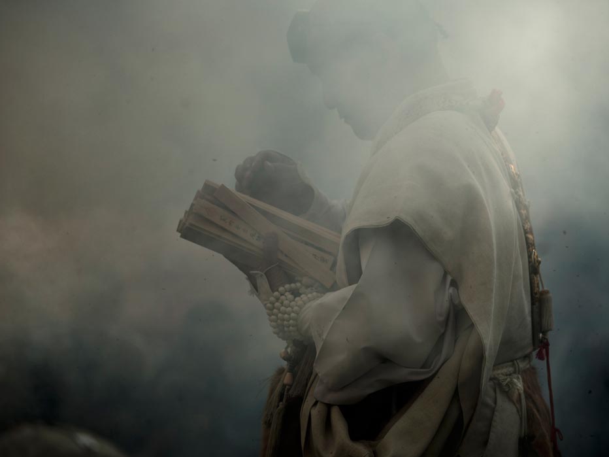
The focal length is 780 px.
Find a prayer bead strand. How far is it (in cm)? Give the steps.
Pixel: (290, 307)
Edge pixels: (274, 333), (306, 278)
Span in pixels = √((306 - 274)² + (333 - 278)²) = 64 px
Physical span ≈ 10.2 cm
Depth = focal length · physical span / span in pixels = 780 · 10.2 / 64 = 124.3 cm
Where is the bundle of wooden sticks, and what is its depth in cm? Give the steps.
Pixel: (248, 231)
Edge pixels: (189, 209), (334, 261)
Span in pixels = √((334 - 189)² + (261 - 209)²) = 154 px
Physical span ≈ 25.8 cm
Depth = focal length · physical span / span in pixels = 780 · 25.8 / 154 = 130.7 cm
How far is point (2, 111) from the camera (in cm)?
158.8
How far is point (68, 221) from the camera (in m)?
1.575
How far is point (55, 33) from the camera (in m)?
1.596
